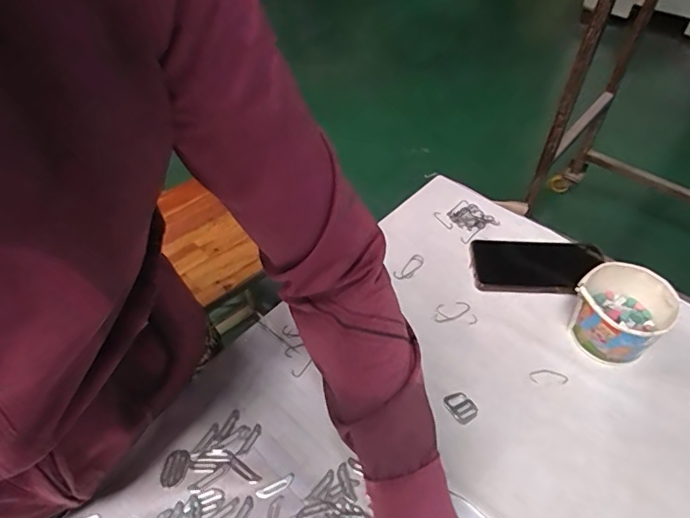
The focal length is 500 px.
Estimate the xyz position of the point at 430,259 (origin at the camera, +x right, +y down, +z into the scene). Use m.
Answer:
(0.113, 0.001, 0.652)

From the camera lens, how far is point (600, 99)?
5.610 feet

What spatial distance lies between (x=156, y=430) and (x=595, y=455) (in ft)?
1.437

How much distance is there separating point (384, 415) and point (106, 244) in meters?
0.209

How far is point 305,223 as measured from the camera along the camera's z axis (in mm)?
304

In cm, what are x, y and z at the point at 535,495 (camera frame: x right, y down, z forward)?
(17.7, 21.9, 45.8)

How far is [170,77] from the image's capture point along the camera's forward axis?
0.205 m

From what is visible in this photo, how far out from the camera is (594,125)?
1.692m

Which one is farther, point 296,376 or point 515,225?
point 515,225

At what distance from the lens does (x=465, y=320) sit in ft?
1.914

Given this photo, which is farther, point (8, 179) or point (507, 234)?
point (507, 234)

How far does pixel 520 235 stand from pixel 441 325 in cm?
19.4

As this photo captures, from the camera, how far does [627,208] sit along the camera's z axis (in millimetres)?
1927

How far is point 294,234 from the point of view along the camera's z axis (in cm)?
30.7

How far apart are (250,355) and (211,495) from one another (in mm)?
151

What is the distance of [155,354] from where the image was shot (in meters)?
0.416

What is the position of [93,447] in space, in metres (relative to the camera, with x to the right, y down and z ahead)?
(-0.191, 0.143, 0.375)

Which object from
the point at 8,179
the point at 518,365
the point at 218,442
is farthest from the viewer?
the point at 518,365

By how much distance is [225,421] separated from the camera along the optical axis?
504 mm

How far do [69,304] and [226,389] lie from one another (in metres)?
0.304

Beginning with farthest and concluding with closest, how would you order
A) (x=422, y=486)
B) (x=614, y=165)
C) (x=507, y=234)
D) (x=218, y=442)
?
(x=614, y=165) → (x=507, y=234) → (x=218, y=442) → (x=422, y=486)

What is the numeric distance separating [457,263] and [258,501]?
1.203ft

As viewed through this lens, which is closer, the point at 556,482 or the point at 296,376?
the point at 556,482
